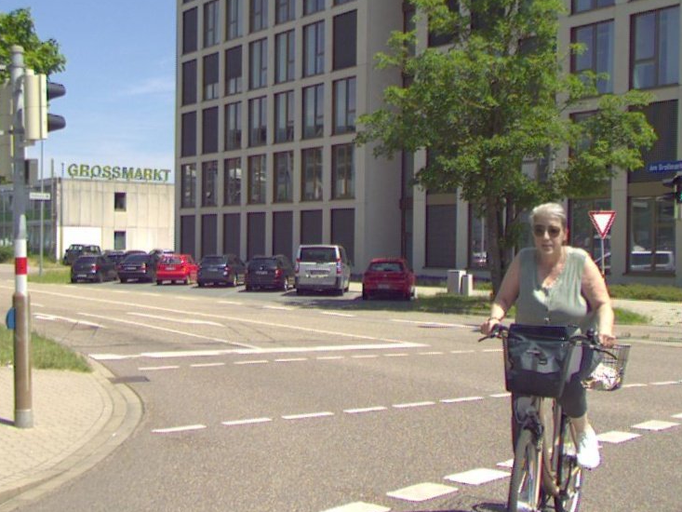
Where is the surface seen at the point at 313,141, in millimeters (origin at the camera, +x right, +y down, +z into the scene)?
(-1759, -6337, 53854)

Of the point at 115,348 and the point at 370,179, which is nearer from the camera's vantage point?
the point at 115,348

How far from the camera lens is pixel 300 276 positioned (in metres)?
35.4

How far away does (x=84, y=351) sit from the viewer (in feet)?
44.7

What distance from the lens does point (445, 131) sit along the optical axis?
95.5 ft

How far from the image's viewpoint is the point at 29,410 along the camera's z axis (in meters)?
7.85

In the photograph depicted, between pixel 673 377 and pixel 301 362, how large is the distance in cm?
472

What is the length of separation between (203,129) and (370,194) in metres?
17.0

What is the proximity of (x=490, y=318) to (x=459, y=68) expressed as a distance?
24.0m

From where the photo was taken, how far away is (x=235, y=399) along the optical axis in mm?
9682

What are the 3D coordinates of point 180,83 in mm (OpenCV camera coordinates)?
(-11410, -11799, 64731)

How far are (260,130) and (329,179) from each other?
25.4 ft

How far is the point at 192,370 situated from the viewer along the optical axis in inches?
475

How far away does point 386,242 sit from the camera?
51703 millimetres

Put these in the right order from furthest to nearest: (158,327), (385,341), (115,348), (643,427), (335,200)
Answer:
(335,200) > (158,327) > (385,341) > (115,348) > (643,427)

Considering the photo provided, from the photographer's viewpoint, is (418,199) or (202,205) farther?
(202,205)

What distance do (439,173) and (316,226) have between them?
24.6m

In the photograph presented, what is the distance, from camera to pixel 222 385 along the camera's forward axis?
34.9ft

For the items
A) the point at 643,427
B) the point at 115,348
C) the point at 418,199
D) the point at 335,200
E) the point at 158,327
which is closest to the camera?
the point at 643,427

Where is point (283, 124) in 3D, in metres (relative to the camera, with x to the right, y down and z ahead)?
(-3.64, -7.74, 56.67)

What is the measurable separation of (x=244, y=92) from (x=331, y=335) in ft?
141

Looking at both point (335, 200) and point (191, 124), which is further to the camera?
point (191, 124)

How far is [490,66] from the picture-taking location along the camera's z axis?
89.3ft
